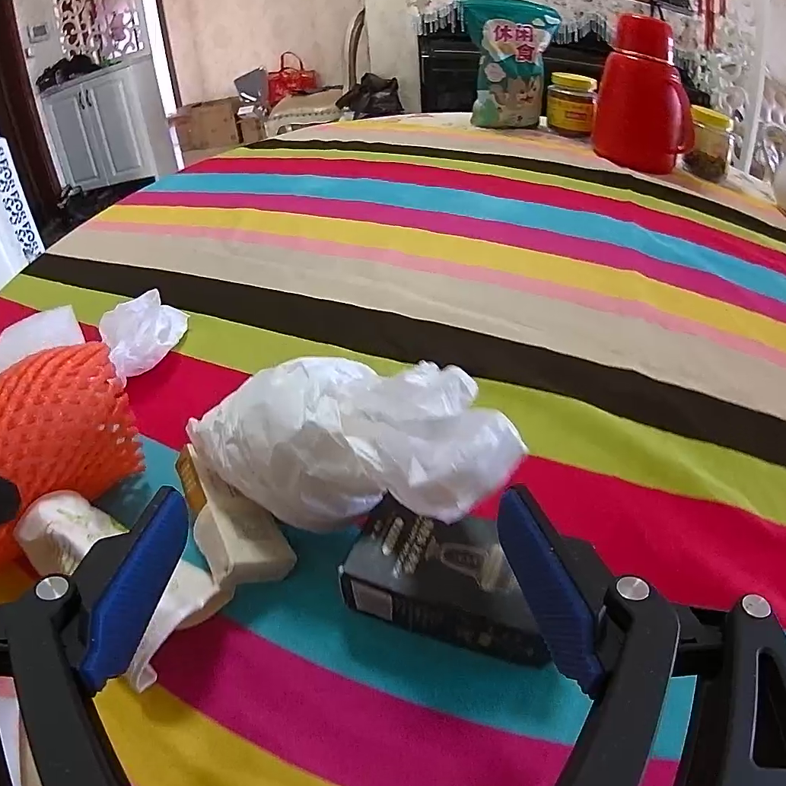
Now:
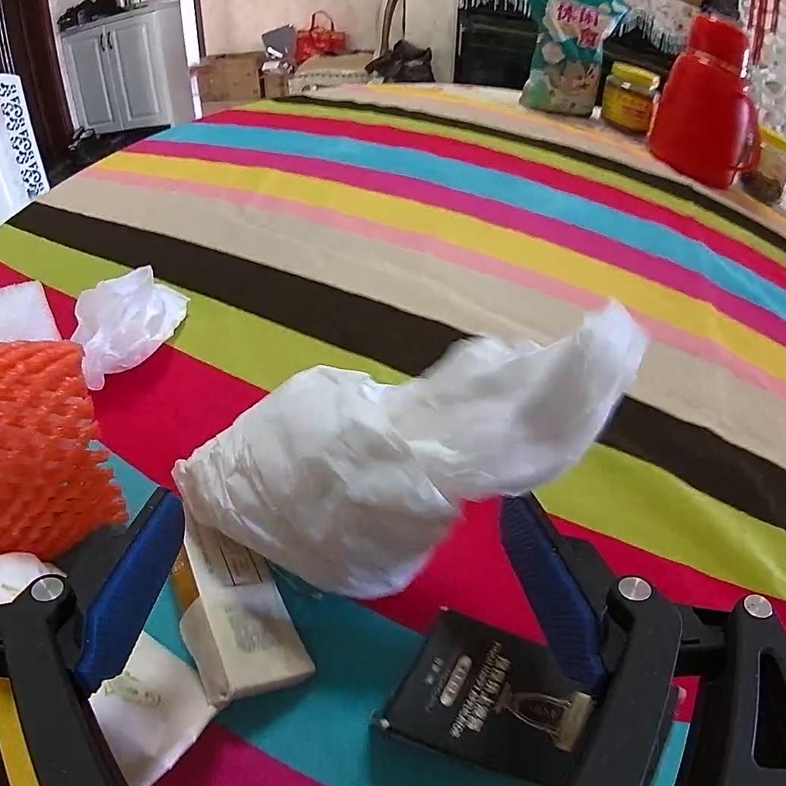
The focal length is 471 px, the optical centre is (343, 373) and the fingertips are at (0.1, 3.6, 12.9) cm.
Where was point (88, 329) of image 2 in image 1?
[111, 342]
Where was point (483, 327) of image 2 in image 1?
[431, 314]
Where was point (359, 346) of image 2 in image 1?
[328, 338]
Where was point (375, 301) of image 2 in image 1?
[340, 303]
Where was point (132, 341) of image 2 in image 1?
[146, 347]
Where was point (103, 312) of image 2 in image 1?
[121, 328]
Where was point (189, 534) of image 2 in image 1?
[199, 464]
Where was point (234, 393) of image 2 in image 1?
[231, 379]
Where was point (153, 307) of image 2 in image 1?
[161, 322]
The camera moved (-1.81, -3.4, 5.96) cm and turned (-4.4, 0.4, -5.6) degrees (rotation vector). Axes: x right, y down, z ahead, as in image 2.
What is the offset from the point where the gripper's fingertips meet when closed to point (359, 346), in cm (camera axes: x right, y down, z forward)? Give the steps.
Match in image 1: (328, 338)
Lens distortion: small
Without the rotation = (328, 338) rotated by (4.4, -0.4, 5.6) degrees = (330, 300)
Parallax in y = 300 - 346 = -46 px
Pixels from centre = 300 - 373 = -73 px
Depth = (focal length * move down - pixels from centre * move ahead) / parallax = (471 * (-3.4) - (-73) * 5.96) / (-46) = (-1601.4 - (-435.08)) / (-46) = -1166.32 / (-46) = 25.4 cm
Right of the camera = (x - centre x) * depth / focal length = (359 - 343) * 25.4 / 471 = 0.9 cm
Down from the camera = (y - centre y) * depth / focal length = (346 - 373) * 25.4 / 471 = -1.5 cm
Offset = (right, down, depth) - fingertips = (0.9, -1.5, 25.4) - (0.1, 3.6, 12.9) = (0.8, -5.1, 12.5) cm
If I closed now, would that point be between the fingertips? no
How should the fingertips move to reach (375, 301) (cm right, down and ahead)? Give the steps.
Match in image 1: (340, 303)
Lens distortion: small
Without the rotation = (340, 303) rotated by (4.4, -0.4, 5.6) degrees = (345, 265)
Parallax in y = 265 - 301 = -36 px
Pixels from centre = 265 - 373 = -108 px
Depth = (focal length * move down - pixels from centre * move ahead) / parallax = (471 * (-3.4) - (-108) * 5.96) / (-36) = (-1601.4 - (-643.68)) / (-36) = -957.72 / (-36) = 26.6 cm
Right of the camera = (x - centre x) * depth / focal length = (375 - 343) * 26.6 / 471 = 1.8 cm
Down from the camera = (y - centre y) * depth / focal length = (301 - 373) * 26.6 / 471 = -4.1 cm
Offset = (right, down, depth) - fingertips = (1.8, -4.1, 26.6) - (0.1, 3.6, 12.9) = (1.7, -7.7, 13.7) cm
If I closed now, would that point be between the fingertips? no
